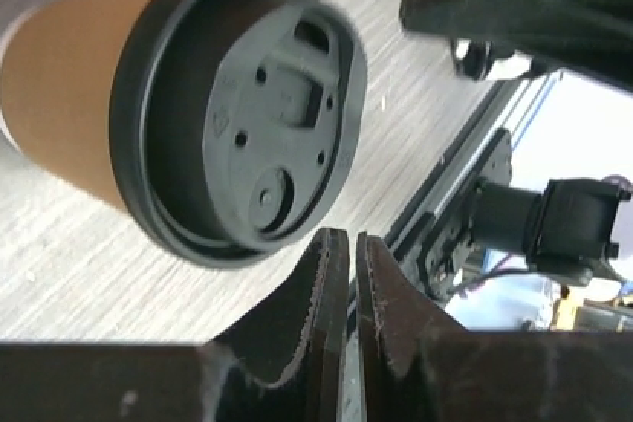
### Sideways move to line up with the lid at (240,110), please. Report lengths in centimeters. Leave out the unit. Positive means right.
-3

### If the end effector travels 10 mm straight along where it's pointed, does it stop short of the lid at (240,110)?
yes

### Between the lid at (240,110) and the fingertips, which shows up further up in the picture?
the lid at (240,110)

